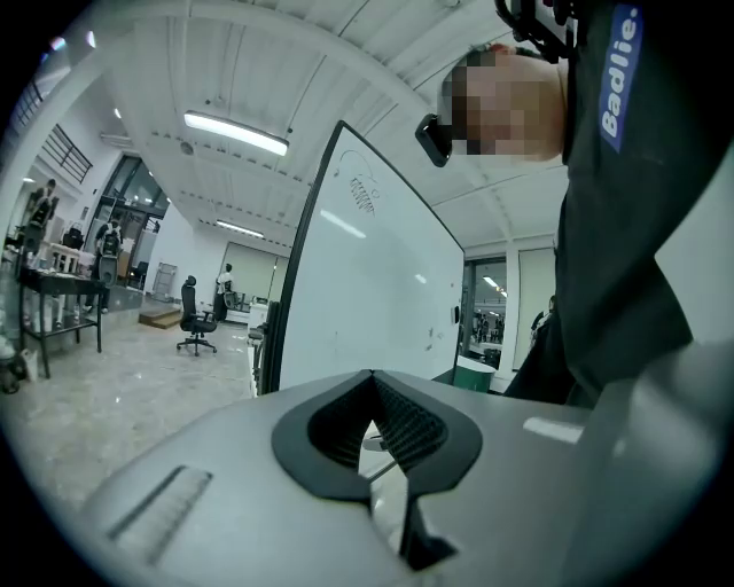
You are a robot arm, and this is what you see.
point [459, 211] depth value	2.387 m
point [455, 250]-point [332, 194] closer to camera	point [332, 194]
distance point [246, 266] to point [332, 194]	4.880 m
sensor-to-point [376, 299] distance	0.527 m
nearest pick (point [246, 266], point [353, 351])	point [353, 351]
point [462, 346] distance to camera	3.145 m
